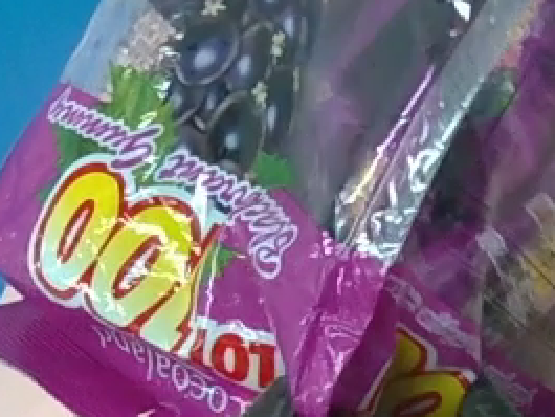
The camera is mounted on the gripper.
front-most of the spot at (457, 133), the spot at (208, 302): spot at (457, 133)
d_depth(the spot at (250, 160), the spot at (533, 91)) (cm): 3
range to the spot at (537, 361) (cm): 14
